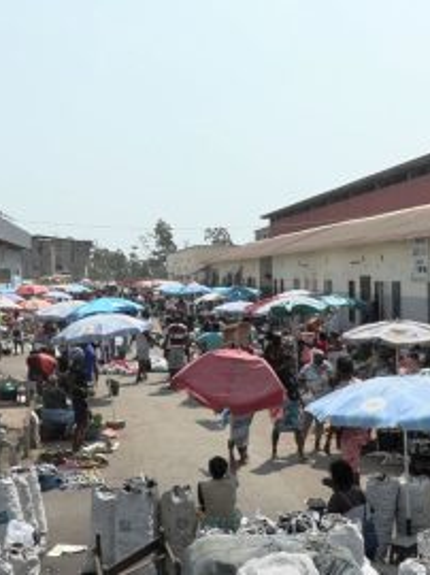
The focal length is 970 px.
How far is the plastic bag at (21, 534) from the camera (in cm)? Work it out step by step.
Endpoints: (4, 533), (35, 533)
Actual span ≈ 27.6 cm
Span in the image = 35 - 4 = 31 px
Distance = focal length × actual span / span in the image = 970 × 27.6 / 31 = 863.6 cm
